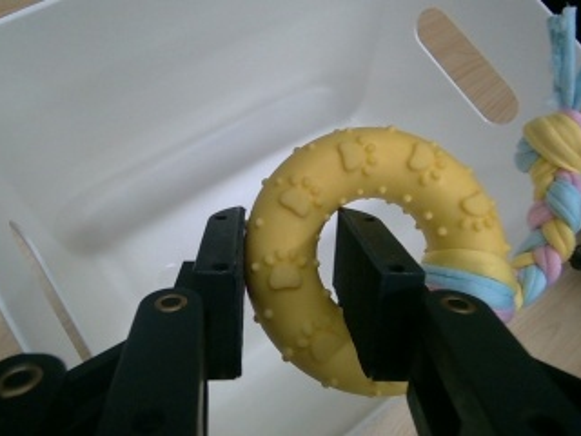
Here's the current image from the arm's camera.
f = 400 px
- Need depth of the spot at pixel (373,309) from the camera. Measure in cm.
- Approx. 8 cm
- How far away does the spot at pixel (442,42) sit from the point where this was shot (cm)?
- Approx. 40 cm
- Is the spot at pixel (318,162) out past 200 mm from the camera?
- No
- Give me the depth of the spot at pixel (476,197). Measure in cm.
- Approx. 10 cm
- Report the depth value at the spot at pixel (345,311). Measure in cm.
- Approx. 9 cm
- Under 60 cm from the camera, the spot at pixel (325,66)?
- Yes
